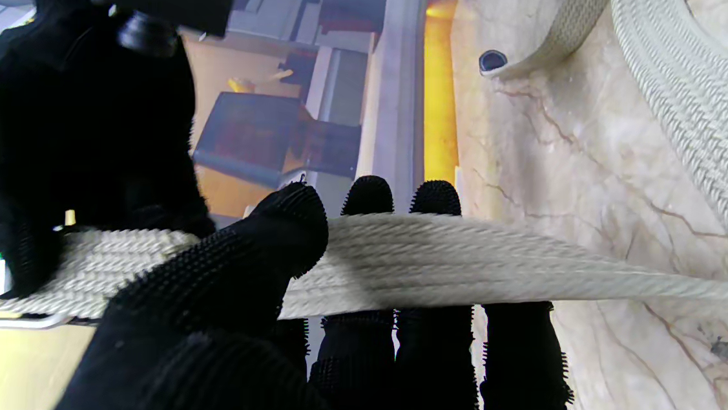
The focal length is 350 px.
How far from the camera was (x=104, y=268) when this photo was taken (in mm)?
126

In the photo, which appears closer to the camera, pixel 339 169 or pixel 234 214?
pixel 234 214

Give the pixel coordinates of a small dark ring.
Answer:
(491, 59)

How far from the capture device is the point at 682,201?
18.7cm

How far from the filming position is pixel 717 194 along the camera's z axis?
0.170 meters

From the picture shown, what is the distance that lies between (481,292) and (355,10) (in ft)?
2.688

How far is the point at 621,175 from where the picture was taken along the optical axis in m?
0.232

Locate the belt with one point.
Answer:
[438, 258]

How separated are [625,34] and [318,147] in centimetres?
42.0

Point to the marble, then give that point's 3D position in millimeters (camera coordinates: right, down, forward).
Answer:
(610, 138), at (167, -45, 247)

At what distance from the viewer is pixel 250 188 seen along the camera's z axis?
1.699 ft

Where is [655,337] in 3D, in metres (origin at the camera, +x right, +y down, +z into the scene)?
(0.157, 0.072, 0.192)

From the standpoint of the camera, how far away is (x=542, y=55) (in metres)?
0.323

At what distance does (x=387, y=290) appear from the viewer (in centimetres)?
10.3

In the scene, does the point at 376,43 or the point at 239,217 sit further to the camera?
the point at 376,43

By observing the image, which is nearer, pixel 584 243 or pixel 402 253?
pixel 402 253

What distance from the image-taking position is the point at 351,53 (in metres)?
0.710

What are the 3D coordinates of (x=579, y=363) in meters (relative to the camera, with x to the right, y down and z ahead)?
(0.152, 0.112, 0.250)

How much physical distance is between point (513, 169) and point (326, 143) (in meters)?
0.301

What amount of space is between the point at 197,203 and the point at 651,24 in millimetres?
290
